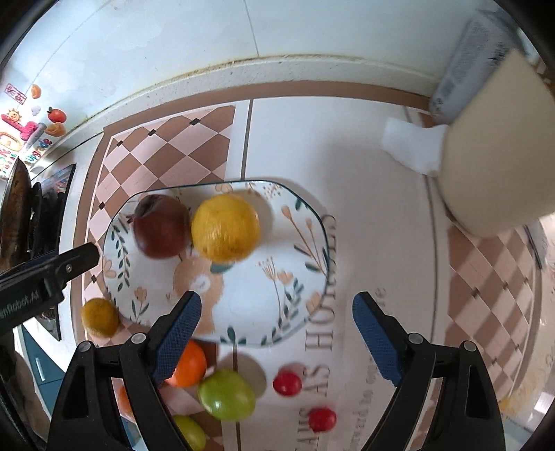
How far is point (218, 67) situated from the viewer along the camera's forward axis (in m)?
0.23

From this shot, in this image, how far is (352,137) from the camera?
23.2 cm

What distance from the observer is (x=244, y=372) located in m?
0.20

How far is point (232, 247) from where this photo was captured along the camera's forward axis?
0.17 m

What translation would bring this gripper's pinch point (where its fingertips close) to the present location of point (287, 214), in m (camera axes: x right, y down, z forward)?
(0.010, -0.057, 0.076)

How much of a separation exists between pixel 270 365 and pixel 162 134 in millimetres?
351

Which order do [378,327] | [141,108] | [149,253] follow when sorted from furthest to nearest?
[141,108]
[149,253]
[378,327]

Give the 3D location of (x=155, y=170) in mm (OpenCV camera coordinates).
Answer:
(-174, -94, 263)

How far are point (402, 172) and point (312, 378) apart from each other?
0.850 feet

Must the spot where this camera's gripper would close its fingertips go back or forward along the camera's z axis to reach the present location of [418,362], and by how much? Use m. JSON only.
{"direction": "back", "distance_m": 0.078}

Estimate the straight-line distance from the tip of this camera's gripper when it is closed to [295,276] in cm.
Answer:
7.4

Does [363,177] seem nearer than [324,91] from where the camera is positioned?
Yes

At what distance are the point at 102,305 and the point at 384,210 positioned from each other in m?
0.37

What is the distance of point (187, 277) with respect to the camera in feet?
0.73

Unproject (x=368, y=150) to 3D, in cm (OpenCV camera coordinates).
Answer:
(11.2, -10.3, 22.7)

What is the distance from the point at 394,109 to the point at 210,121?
0.867ft

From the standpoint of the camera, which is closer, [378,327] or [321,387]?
[378,327]

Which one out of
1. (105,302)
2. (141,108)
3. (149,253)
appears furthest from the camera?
(141,108)

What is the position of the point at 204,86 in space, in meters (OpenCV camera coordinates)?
(-0.112, -0.232, 0.261)

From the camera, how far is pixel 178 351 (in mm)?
76

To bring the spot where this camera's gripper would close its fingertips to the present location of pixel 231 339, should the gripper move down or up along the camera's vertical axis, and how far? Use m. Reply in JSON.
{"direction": "down", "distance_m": 0.066}

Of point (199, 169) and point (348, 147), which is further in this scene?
point (199, 169)

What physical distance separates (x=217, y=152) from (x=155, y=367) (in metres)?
0.25

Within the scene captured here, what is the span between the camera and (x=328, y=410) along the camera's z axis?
0.17 metres

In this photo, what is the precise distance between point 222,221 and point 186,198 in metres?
0.09

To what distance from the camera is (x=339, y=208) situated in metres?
0.22

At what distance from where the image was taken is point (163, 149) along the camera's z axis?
0.878 ft
